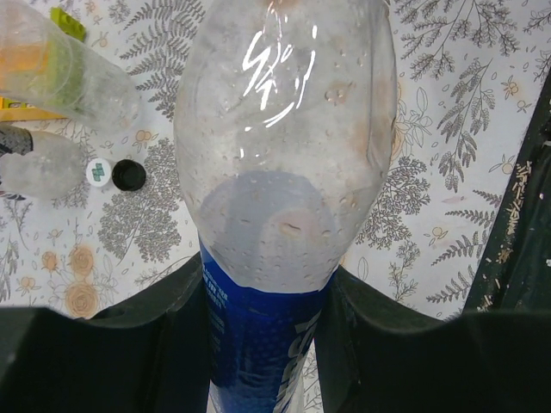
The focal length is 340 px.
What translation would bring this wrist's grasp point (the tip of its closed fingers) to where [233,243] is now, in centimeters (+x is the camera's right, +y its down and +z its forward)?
(-0.7, -1.0, -6.9)

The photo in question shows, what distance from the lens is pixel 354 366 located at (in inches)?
2.51

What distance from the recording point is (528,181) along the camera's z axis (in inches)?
10.65

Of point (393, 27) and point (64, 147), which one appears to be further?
point (64, 147)

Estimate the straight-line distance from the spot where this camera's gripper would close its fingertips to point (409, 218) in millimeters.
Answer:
177

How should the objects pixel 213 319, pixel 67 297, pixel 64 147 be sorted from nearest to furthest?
pixel 213 319 < pixel 64 147 < pixel 67 297

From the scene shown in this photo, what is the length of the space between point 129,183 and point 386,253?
24.8 cm

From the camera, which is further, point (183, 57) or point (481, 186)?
point (183, 57)

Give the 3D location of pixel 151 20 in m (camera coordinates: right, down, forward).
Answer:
(-0.116, -0.188, 0.332)

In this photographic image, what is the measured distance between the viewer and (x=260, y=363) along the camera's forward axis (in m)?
0.098

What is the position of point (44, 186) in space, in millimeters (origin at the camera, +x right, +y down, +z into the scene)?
(-203, -21, 302)

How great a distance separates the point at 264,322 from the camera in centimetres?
8.8

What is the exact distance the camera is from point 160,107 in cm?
32.8

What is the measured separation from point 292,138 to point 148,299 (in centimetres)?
5.3

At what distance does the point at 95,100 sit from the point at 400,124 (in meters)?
0.257

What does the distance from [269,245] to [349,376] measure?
0.031m

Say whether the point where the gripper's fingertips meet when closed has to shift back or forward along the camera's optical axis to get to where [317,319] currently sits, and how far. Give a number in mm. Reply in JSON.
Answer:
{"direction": "back", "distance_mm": 51}

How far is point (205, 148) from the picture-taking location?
7.7cm

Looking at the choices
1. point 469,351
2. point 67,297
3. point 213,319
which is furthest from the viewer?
point 67,297

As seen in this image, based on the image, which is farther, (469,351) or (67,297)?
(67,297)

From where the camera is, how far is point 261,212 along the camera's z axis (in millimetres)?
75

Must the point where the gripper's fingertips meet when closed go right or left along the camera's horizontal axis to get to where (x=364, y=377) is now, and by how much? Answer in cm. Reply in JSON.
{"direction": "right", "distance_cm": 1.8}

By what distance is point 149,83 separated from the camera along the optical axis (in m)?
0.331

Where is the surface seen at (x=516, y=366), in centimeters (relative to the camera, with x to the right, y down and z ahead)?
(2.2, 1.4, 3.0)

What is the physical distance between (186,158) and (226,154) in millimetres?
13

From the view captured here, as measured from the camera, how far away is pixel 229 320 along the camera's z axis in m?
0.093

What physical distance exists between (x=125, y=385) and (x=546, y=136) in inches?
13.23
